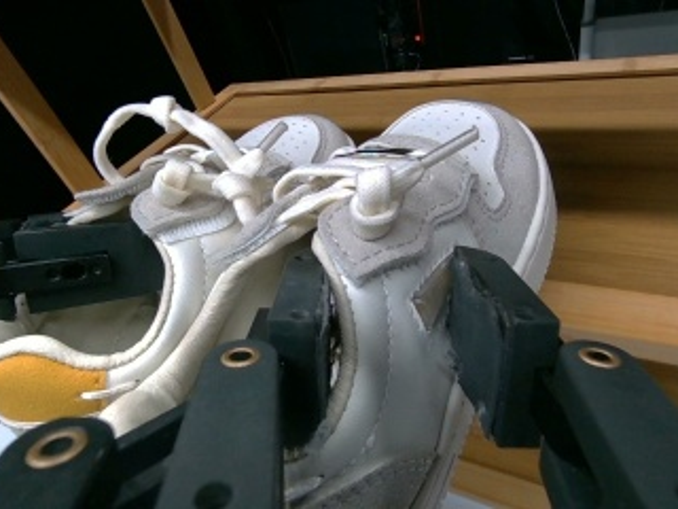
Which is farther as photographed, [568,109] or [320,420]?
[568,109]

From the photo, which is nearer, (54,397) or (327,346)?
(327,346)

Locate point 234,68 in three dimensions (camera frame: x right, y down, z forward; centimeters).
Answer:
(-34.2, -60.7, 151.1)

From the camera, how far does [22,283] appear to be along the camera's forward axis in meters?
0.12

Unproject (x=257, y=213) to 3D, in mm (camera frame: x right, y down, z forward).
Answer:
(-20, -10, 112)

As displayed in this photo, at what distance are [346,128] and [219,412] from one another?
28.5 centimetres

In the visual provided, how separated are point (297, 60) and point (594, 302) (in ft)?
5.24

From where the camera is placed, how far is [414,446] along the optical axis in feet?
0.28

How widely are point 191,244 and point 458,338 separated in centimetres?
6.3

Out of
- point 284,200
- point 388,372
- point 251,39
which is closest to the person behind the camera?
point 388,372

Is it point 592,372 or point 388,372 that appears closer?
point 592,372

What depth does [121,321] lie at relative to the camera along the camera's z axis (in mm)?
151

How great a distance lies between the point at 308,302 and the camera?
2.96 inches

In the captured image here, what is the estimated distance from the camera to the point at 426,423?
8.8 cm

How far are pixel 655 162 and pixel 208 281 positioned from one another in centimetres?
21.3

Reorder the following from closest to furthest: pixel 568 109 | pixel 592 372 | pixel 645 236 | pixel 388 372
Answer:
1. pixel 592 372
2. pixel 388 372
3. pixel 645 236
4. pixel 568 109

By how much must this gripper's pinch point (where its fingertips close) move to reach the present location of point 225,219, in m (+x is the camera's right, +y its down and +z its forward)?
(-0.040, -0.015, 0.002)

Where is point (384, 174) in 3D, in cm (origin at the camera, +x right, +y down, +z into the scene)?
(0.9, -1.5, 8.9)

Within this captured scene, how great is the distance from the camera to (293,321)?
6.9 cm

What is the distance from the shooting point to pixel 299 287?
0.265 feet

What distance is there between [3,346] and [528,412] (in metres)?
0.12

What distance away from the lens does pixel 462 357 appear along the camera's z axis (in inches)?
3.38

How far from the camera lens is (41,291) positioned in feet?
0.43

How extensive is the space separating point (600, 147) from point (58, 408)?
25.1 centimetres

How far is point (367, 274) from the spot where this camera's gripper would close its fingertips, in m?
0.03

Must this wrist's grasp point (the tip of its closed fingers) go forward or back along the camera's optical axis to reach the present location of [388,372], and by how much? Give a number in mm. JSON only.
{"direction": "back", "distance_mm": 28}

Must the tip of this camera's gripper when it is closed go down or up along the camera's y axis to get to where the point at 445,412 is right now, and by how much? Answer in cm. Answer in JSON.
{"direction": "down", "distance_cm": 2.5}
